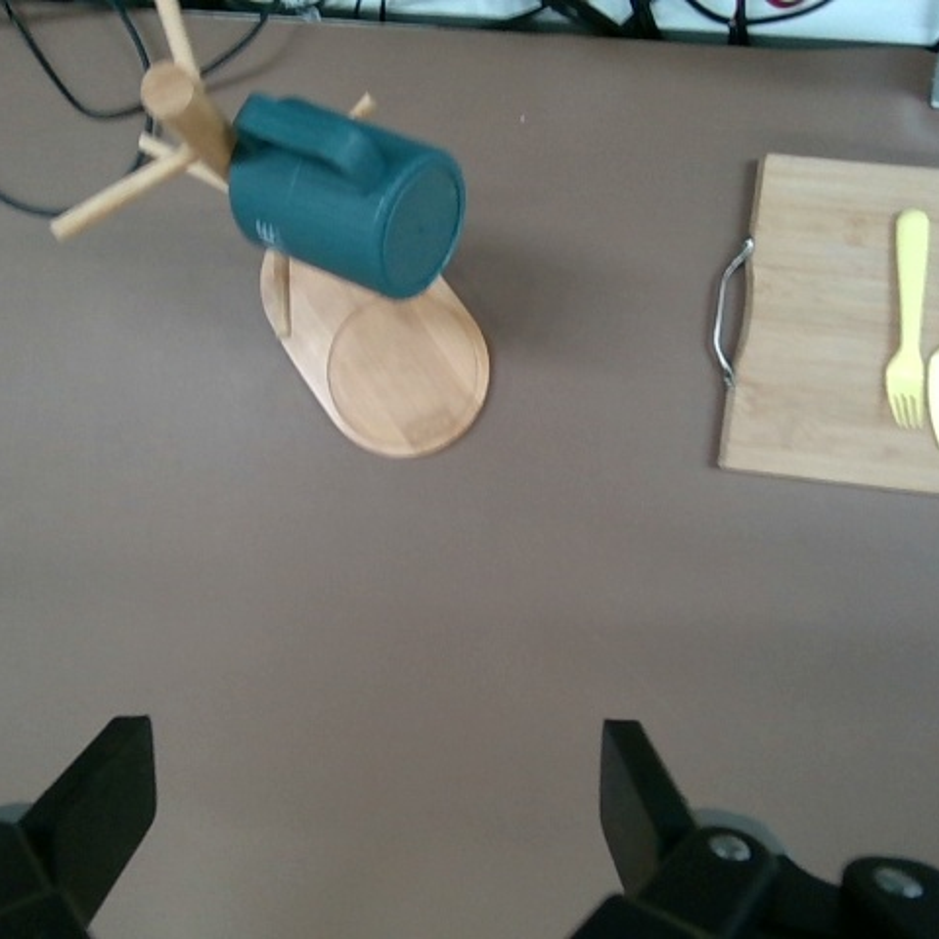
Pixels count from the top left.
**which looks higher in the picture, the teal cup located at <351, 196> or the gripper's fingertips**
the teal cup located at <351, 196>

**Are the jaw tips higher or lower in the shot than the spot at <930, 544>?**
lower

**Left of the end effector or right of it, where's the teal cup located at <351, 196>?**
left

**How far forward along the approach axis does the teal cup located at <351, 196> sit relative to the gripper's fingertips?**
~0.20 metres

